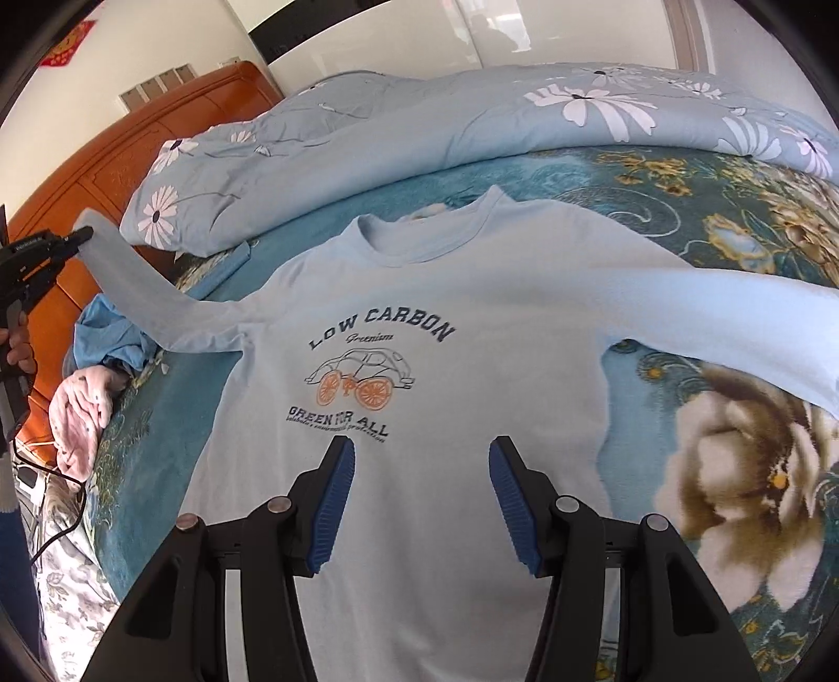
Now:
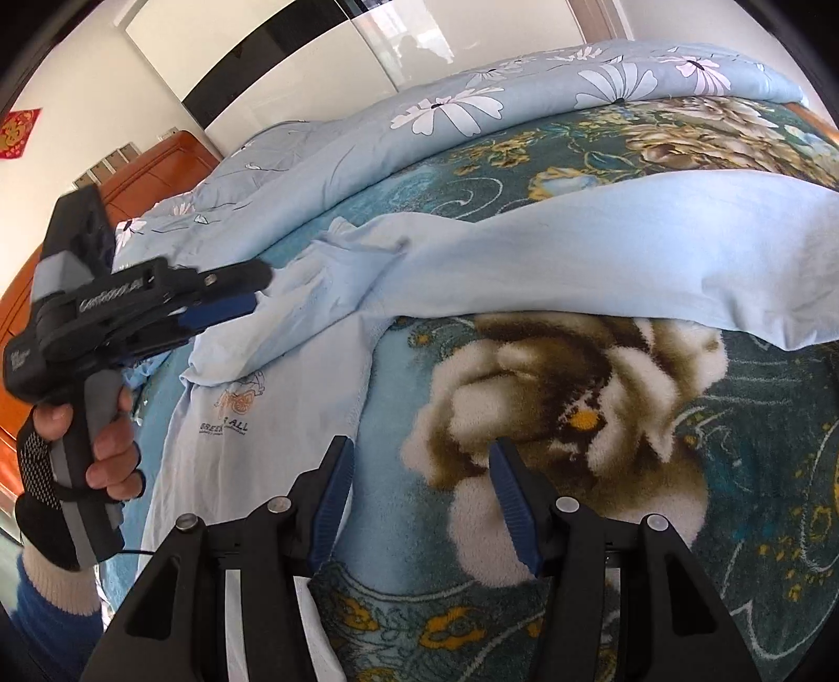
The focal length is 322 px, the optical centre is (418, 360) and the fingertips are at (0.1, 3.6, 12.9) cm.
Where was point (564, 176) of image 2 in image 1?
[732, 229]
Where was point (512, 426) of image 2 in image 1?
[740, 481]
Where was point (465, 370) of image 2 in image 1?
[705, 420]
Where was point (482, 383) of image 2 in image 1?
[719, 437]
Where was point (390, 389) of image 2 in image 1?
[633, 425]
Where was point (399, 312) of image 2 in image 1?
[631, 336]
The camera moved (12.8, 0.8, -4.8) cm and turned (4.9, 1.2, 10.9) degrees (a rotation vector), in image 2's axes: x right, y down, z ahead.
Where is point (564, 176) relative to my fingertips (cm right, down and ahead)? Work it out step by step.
In image 1: (732, 229)
Lens distortion: too large to triangulate
Depth ≈ 23.0 cm
Right of the camera ≈ 13.0 cm
Down from the camera ≈ -16.4 cm
From the fingertips = (right, down, depth) − fingertips = (13.0, -16.4, 23.0) − (0.1, 3.6, 12.9) = (12.9, -20.0, 10.1) cm
Between the fingers? no
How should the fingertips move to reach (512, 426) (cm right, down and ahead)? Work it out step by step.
In image 1: (740, 481)
Lens distortion: too large to triangulate
Depth ≈ 13.5 cm
Right of the camera ≈ 4.1 cm
Down from the camera ≈ 2.9 cm
From the fingertips = (right, down, depth) − fingertips = (4.1, 2.9, 13.5) − (0.1, 3.6, 12.9) = (4.0, -0.7, 0.6) cm
Between the fingers? maybe
